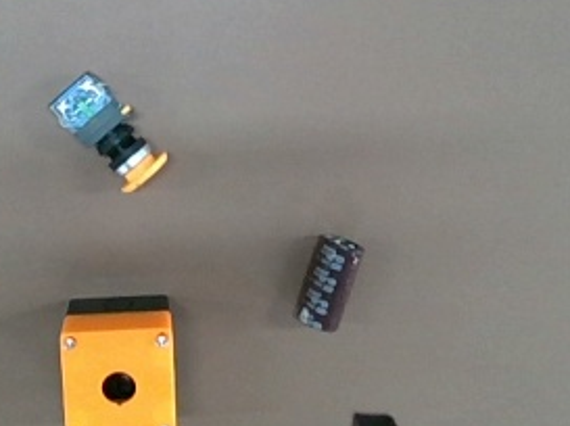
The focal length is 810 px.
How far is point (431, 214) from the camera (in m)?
0.575
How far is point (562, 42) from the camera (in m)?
0.559
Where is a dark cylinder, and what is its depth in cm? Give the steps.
Pixel: (328, 280)
Edge pixels: (313, 328), (343, 239)
Span in the image = sqrt((343 - 313)^2 + (328 - 239)^2) = 94 px
True span: about 6.5 cm
Distance from the camera = focal length * true span / span in the image = 810 * 6.5 / 94 = 56.0 cm
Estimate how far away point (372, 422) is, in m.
0.144
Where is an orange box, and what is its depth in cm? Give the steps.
Pixel: (115, 345)
Edge pixels: (62, 372), (174, 369)
Span in the image = sqrt((174 - 62)^2 + (372 - 369)^2) = 112 px
True span: about 7.2 cm
Distance from the camera = focal length * true span / span in the image = 810 * 7.2 / 112 = 52.1 cm
